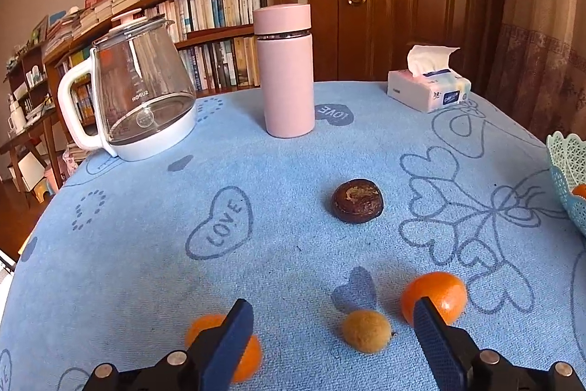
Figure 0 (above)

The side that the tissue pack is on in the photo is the right.
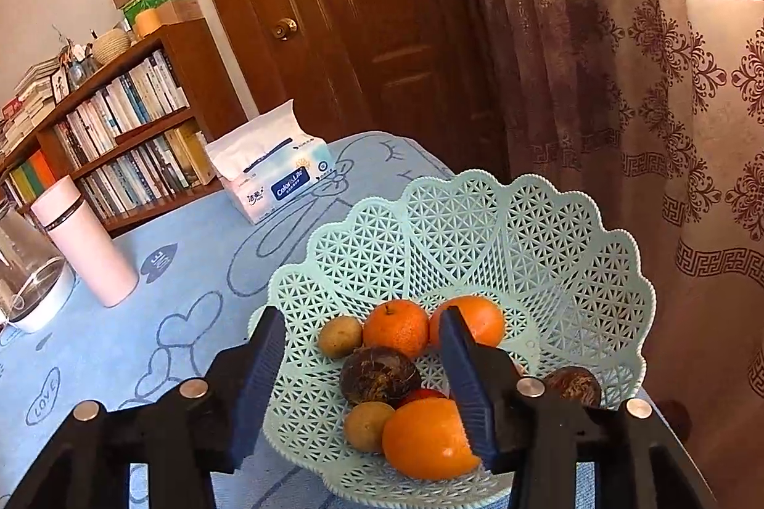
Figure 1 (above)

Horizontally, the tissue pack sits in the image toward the left.
